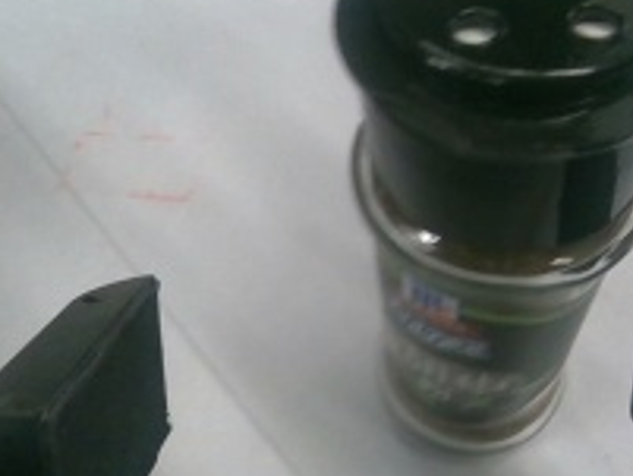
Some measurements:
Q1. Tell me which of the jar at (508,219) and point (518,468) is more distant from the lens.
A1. Point (518,468)

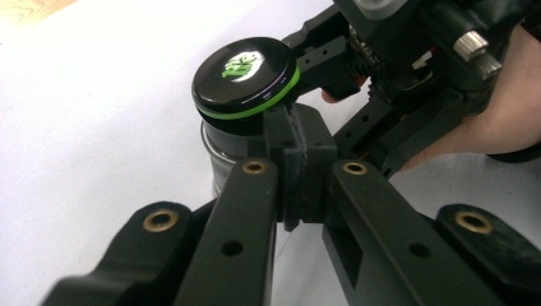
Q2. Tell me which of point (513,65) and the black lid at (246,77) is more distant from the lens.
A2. Point (513,65)

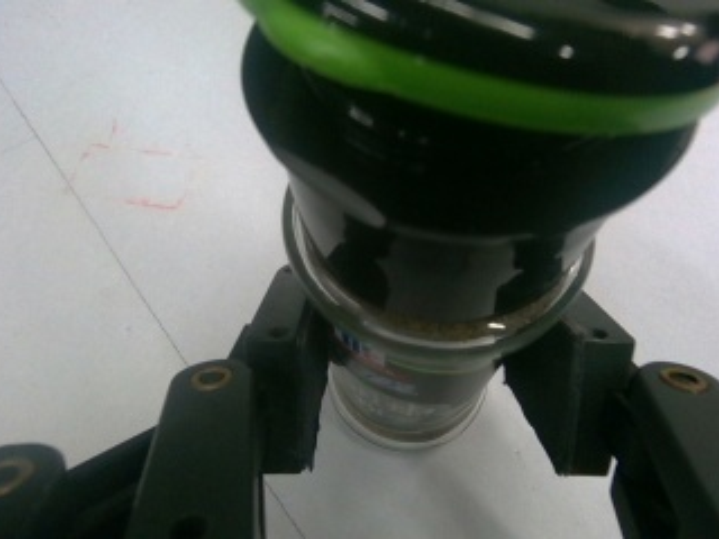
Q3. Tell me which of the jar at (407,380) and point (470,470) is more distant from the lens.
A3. Point (470,470)

